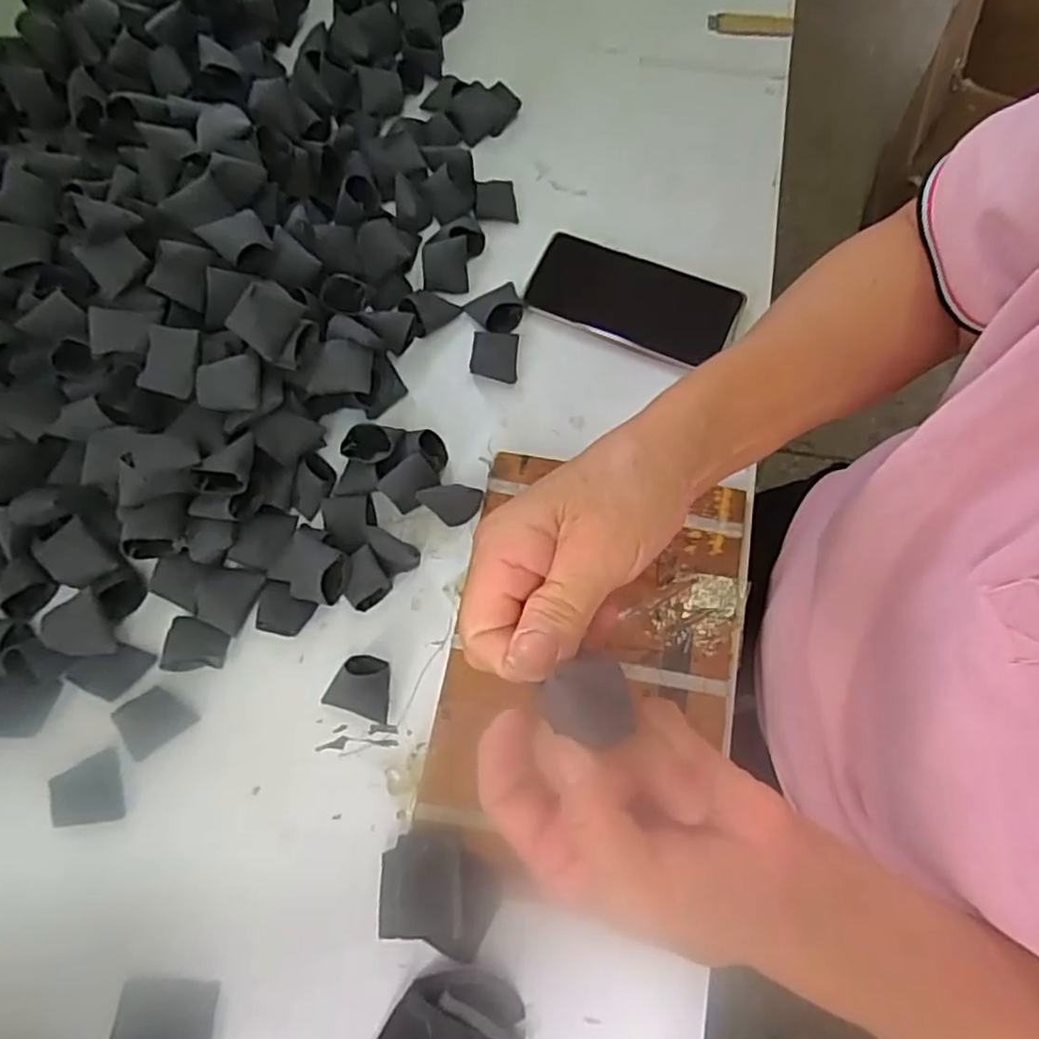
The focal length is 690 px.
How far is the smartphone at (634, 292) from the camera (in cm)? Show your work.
Edge pixels: (533, 269), (730, 336)
Physical span across the view ≈ 16.0 cm
Apparent span = √((730 - 533)² + (336 - 269)²) = 208 px
Depth = focal length × physical span / apparent span = 690 × 16.0 / 208 = 53.1 cm
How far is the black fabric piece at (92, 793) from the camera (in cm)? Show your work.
Edge pixels: (96, 752), (96, 825)
Physical span across the view ≈ 4.5 cm
Apparent span = 825 - 752 = 73 px
Depth = focal length × physical span / apparent span = 690 × 4.5 / 73 = 42.5 cm
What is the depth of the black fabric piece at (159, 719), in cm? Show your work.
Edge pixels: (125, 750), (189, 704)
Physical span across the view ≈ 5.0 cm
Apparent span = √((189 - 125)² + (750 - 704)²) = 79 px
Depth = focal length × physical span / apparent span = 690 × 5.0 / 79 = 43.7 cm
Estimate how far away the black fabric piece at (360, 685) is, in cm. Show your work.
Edge pixels: (323, 695), (388, 718)
Physical span across the view ≈ 4.3 cm
Apparent span = √((388 - 323)² + (718 - 695)²) = 69 px
Depth = focal length × physical span / apparent span = 690 × 4.3 / 69 = 43.0 cm
